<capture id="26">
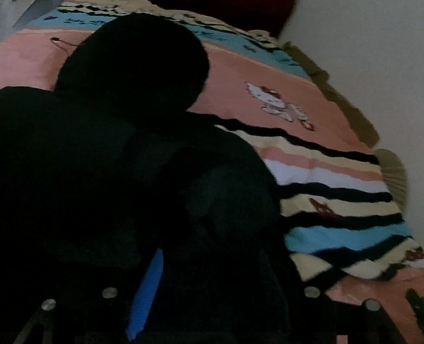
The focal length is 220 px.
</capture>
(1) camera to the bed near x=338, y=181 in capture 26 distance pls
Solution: 50.3 cm.
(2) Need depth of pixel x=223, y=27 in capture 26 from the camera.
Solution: 108.4 cm.
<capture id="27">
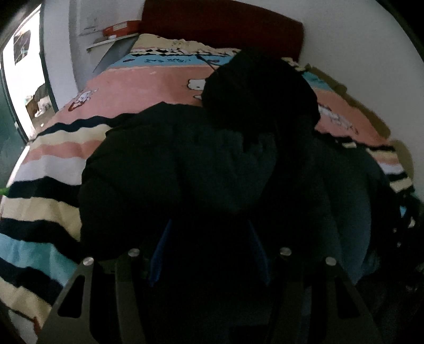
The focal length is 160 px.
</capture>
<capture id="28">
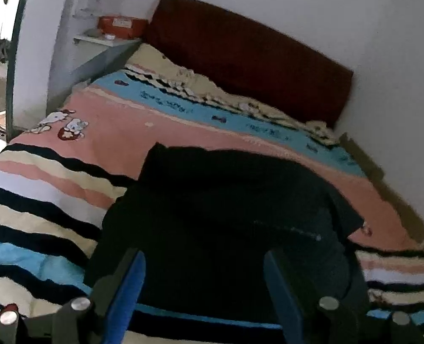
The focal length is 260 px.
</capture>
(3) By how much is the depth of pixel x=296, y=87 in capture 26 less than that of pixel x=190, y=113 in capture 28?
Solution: 29.7 cm.
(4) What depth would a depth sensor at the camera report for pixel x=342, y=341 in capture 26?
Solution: 19.1 cm.
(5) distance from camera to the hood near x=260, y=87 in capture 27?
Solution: 26.3 cm.
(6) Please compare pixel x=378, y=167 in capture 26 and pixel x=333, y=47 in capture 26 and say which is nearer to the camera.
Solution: Pixel x=378, y=167 in capture 26.
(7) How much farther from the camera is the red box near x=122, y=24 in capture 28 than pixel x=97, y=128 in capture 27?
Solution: 105.8 cm.
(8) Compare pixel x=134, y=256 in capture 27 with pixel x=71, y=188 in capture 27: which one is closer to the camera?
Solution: Pixel x=134, y=256 in capture 27.
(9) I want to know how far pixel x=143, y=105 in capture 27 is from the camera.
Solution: 32.1 cm.
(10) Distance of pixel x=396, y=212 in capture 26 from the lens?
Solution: 49.4 cm.
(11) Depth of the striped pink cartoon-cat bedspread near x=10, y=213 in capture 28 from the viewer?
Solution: 37.3 cm.
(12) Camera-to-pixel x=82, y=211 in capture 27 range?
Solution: 10.3 cm.
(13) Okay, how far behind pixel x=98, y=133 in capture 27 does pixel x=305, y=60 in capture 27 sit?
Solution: 87.5 cm.
